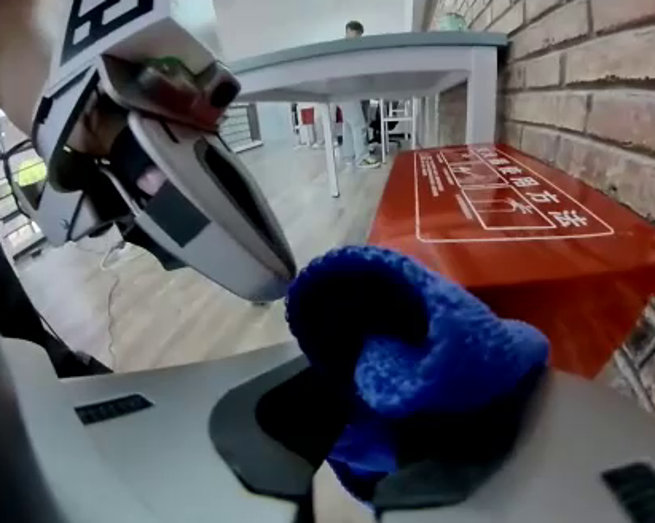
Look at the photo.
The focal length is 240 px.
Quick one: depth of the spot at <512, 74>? about 28 cm
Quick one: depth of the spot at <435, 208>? about 16 cm
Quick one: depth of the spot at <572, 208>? about 11 cm
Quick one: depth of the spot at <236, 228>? about 10 cm
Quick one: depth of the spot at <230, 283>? about 11 cm
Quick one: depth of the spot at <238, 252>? about 10 cm
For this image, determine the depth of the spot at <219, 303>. about 95 cm
